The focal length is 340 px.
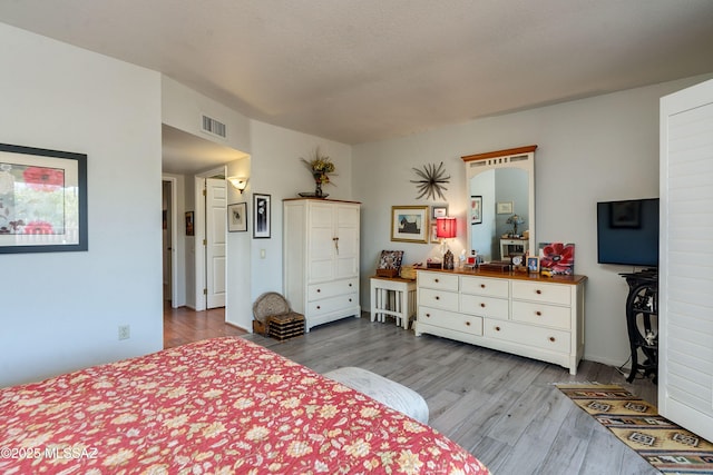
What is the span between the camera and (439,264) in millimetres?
3969

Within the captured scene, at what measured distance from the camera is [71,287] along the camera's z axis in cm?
240

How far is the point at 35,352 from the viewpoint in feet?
7.37

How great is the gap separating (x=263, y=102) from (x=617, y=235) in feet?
11.6

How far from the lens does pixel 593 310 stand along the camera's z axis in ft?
10.6

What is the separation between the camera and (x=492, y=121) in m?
3.86

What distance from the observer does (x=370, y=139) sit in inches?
192

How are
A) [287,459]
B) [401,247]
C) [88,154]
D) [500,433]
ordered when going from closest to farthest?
[287,459]
[500,433]
[88,154]
[401,247]

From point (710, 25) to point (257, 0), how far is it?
277 centimetres

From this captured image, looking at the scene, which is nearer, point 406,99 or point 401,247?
point 406,99

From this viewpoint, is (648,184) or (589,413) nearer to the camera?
(589,413)

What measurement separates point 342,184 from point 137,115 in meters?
2.94

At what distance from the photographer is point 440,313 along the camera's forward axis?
3773mm

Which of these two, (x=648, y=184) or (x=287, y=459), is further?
(x=648, y=184)

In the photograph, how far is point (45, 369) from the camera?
2.29 meters

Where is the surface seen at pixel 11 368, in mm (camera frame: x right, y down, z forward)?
(-2225, 848, 2162)

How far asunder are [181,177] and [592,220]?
5.58 metres

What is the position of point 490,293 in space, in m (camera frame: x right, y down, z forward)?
(1.36, 0.56, 3.40)

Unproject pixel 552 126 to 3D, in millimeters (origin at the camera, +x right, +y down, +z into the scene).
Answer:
(2020, -1151, 3461)

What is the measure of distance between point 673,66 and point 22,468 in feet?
13.9

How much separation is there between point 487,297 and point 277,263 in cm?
254

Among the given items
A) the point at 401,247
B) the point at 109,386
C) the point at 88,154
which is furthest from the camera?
the point at 401,247

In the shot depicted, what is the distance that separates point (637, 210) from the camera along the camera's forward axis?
2.83 meters
